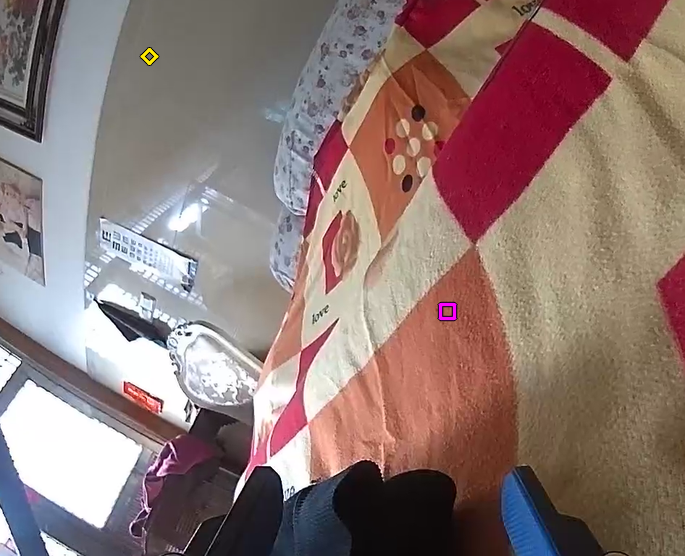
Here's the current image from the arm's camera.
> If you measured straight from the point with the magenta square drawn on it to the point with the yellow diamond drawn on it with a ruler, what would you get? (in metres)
about 1.57 m
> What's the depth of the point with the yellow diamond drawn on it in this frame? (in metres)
about 1.35 m
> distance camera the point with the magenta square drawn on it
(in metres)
about 0.26 m
